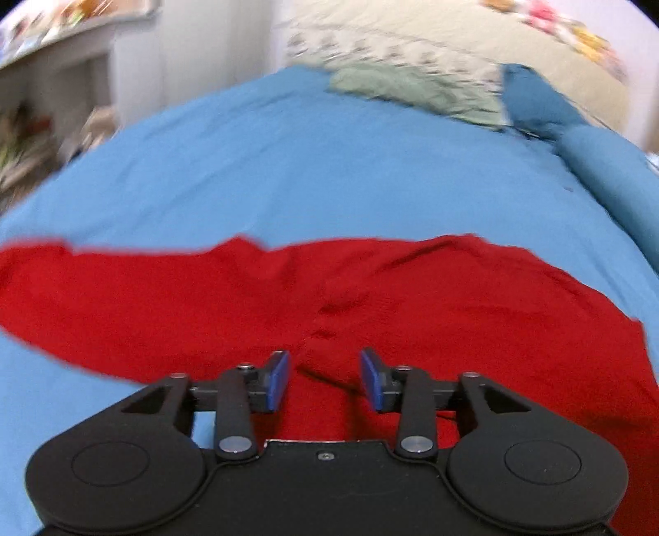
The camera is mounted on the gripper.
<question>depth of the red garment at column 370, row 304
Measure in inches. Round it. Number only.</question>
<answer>9</answer>
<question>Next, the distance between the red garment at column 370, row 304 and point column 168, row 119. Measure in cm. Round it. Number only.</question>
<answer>57</answer>
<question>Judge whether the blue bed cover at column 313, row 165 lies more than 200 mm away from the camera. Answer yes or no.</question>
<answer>Yes.</answer>
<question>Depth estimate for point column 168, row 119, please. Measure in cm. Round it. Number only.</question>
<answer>51</answer>
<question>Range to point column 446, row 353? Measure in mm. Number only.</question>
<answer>204</answer>
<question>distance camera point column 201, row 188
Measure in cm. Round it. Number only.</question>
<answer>34</answer>
